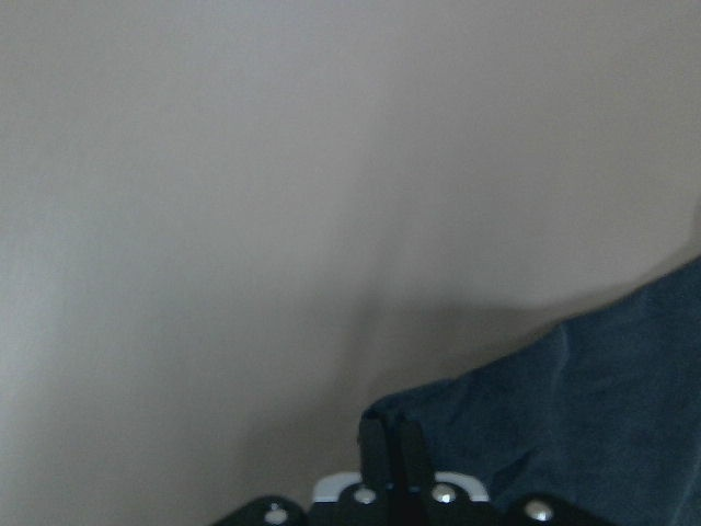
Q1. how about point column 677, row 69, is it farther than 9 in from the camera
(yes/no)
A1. yes

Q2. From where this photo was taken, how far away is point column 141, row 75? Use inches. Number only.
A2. 7.7

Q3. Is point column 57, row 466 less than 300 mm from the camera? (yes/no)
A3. yes

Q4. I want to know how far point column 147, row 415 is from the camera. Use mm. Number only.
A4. 178

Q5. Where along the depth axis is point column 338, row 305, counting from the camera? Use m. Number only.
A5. 0.205

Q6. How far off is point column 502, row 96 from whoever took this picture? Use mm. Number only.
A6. 246

